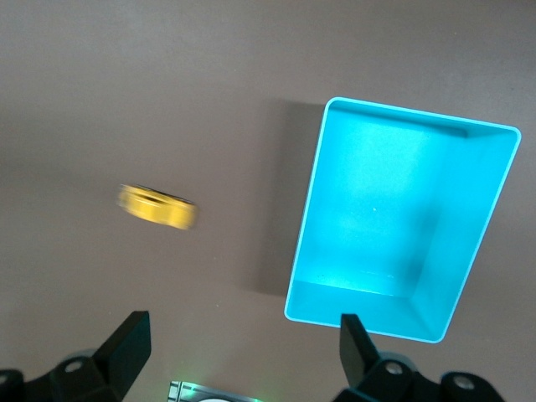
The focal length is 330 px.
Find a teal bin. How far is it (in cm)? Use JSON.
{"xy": [406, 184], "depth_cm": 51.2}
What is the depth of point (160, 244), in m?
0.57
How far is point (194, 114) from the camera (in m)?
0.50
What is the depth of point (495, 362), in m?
0.60
